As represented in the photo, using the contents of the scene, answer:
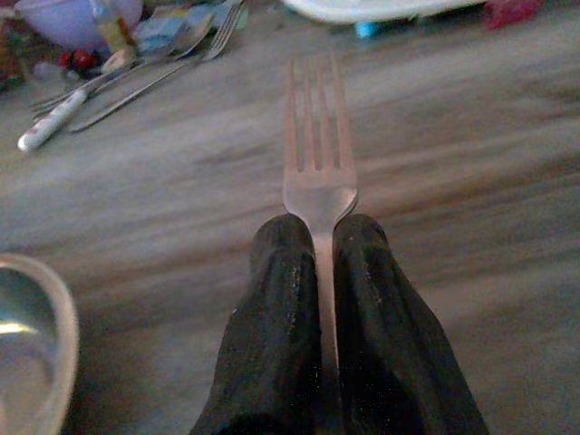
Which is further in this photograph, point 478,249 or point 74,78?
point 74,78

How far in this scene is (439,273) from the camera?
0.12 meters

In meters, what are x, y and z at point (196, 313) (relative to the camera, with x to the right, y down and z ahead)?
(-0.033, 0.036, 0.130)

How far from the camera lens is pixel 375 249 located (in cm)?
7.6

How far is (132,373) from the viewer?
0.12 m

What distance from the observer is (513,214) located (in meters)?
0.13

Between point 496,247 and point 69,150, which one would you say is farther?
point 69,150

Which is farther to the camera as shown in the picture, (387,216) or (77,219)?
(77,219)

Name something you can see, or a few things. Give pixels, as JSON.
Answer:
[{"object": "silver metal fork", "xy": [319, 154]}]

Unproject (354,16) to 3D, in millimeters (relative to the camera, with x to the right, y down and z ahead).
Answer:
(46, -139, 261)

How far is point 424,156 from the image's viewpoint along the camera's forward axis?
165mm

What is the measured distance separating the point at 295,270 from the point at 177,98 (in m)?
0.24

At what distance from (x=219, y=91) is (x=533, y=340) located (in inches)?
9.45

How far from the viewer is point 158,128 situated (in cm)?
24.6

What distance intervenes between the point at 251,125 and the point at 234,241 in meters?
0.10

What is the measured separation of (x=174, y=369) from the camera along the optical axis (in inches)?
4.57

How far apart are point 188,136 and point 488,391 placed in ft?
0.66

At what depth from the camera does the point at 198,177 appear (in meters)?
0.19
